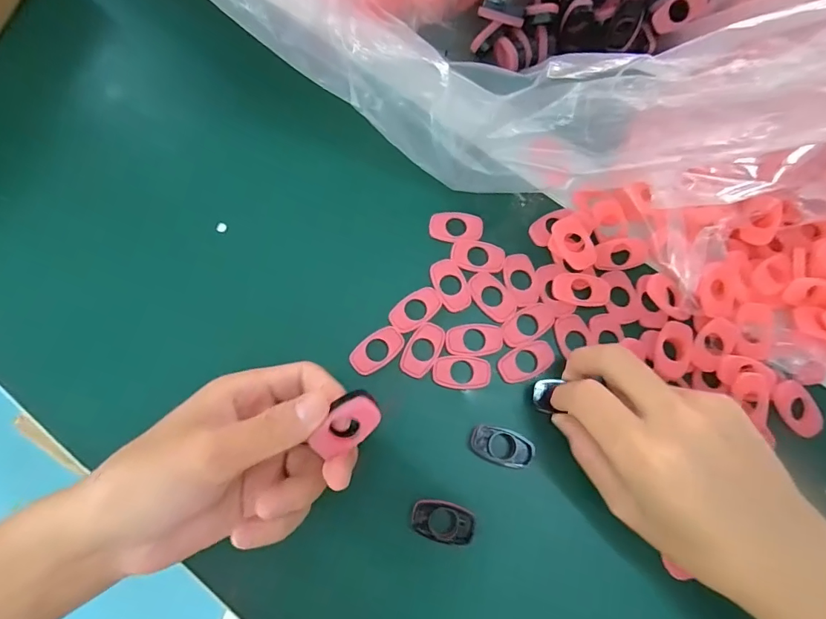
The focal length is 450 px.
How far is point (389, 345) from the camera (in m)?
0.25
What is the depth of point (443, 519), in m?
0.23
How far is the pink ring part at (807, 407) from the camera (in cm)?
24.7
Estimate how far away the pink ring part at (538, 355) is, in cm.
25.5
